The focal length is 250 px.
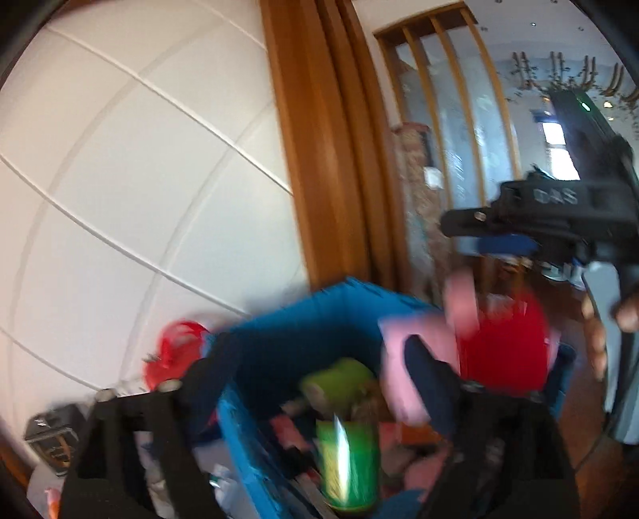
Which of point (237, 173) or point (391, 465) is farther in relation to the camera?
point (237, 173)

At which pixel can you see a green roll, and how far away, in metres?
[340,379], 0.529 metres

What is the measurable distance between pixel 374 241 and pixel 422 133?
0.64 meters

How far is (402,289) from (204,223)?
0.82 m

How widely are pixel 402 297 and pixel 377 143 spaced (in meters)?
0.64

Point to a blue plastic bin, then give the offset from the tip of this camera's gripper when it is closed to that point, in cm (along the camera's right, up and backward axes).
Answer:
(304, 323), offset (-3.5, -9.8, -46.5)

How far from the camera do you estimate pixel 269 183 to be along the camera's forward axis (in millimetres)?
732

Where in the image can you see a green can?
(348, 467)

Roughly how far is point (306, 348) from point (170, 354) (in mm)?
348

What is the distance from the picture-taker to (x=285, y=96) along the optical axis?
596 mm

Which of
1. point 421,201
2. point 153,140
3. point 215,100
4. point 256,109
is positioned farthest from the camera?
point 421,201

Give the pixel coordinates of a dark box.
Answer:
(52, 435)

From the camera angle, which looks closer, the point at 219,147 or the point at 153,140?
the point at 153,140

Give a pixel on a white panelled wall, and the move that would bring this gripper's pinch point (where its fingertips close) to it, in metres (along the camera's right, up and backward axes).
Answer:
[140, 160], offset (-0.468, 0.324, -0.341)

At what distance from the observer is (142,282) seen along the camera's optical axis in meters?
0.53

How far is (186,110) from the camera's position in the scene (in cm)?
51.8

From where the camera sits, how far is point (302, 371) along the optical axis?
601 mm

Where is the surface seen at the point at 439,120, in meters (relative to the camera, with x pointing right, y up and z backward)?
(0.685, 0.843, -1.067)

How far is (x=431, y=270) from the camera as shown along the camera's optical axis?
1.11 metres

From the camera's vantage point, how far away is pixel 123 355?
489 mm

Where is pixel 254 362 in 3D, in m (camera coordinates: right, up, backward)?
(-0.151, -0.219, -0.537)

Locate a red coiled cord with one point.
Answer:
[176,351]

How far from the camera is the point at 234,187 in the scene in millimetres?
661
